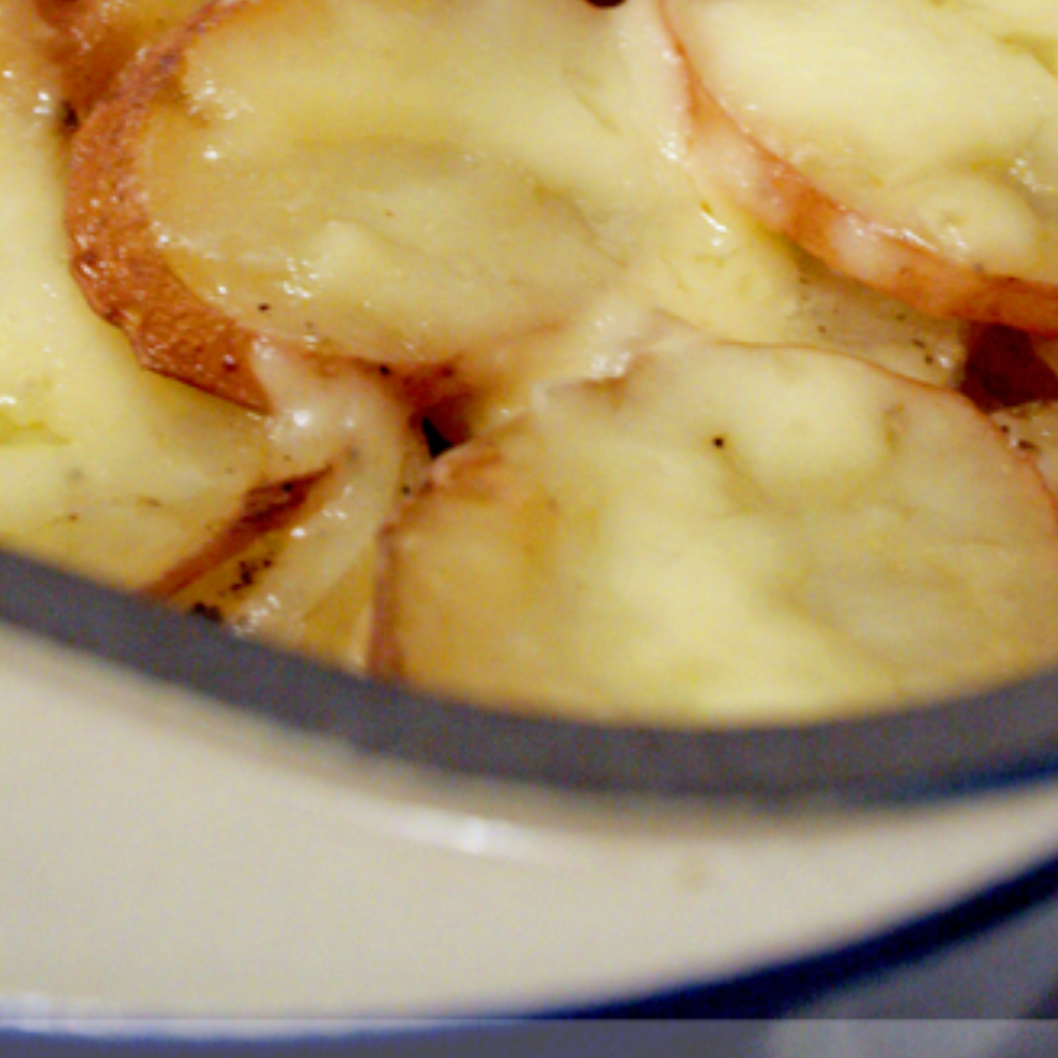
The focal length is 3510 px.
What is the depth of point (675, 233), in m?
0.244
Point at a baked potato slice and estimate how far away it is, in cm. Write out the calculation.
Pixel: (433, 191)
Edges: (85, 127), (962, 340)
Apparent size = √((962 - 85)² + (340 - 127)²) = 902 px
Physical size ≈ 6.2 cm
Distance from the camera = focal length · physical size / apparent size = 3510 · 6.2 / 902 = 24.1 cm
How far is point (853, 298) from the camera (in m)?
0.244
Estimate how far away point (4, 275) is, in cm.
24.1
